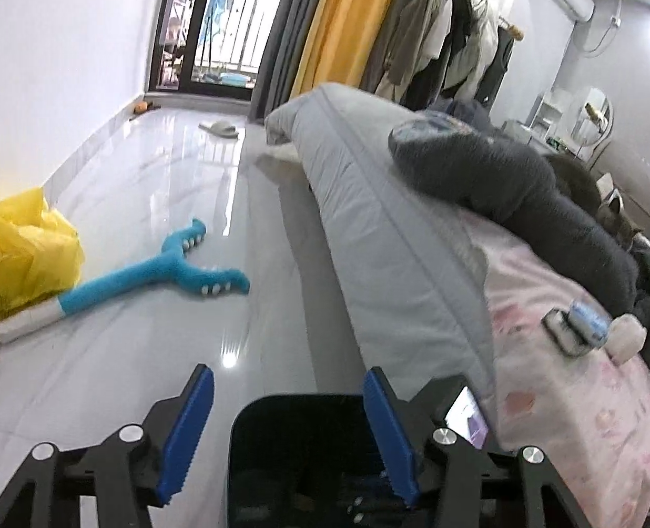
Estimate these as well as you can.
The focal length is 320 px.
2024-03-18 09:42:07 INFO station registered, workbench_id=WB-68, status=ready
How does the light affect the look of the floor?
The glossy floor shows bright reflections of the light in the room.
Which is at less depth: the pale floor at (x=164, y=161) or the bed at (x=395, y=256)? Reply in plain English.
The bed is nearer.
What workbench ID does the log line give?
WB-68
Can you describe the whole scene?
This is a bedroom with a shiny pale tiled floor, a bed with grey and pink bedding on the right, and a glass door with curtains at the back. A blue claw-shaped object and a yellow plastic bag lie on the left, and clothes hang near the far wall. Black gripper jaws with blue pads reach in at the bottom, near a black container.
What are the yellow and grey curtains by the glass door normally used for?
They are normally used to block light and give privacy.
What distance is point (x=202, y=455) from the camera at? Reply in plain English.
45.4 cm.
